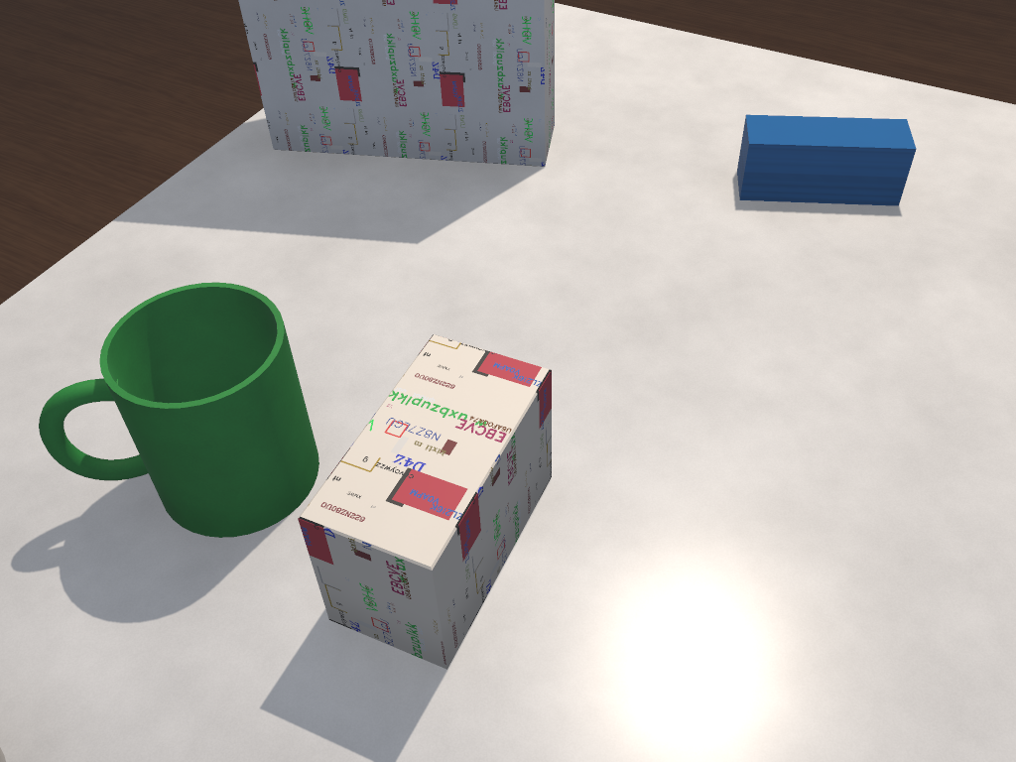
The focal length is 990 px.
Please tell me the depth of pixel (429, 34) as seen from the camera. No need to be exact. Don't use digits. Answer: sixty-one centimetres
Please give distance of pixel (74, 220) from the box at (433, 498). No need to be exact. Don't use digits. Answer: one hundred sixty-four centimetres
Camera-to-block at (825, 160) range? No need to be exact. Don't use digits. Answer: sixty centimetres
